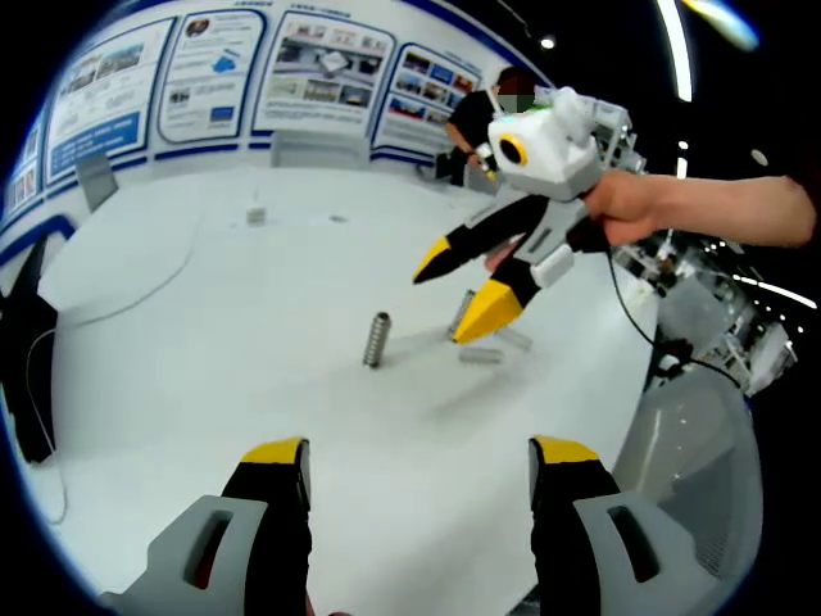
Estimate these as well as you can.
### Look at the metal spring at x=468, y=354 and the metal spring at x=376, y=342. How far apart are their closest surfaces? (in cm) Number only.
9

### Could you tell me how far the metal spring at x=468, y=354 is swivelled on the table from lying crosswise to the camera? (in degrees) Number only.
0

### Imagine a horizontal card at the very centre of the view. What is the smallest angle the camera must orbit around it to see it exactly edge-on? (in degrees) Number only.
34

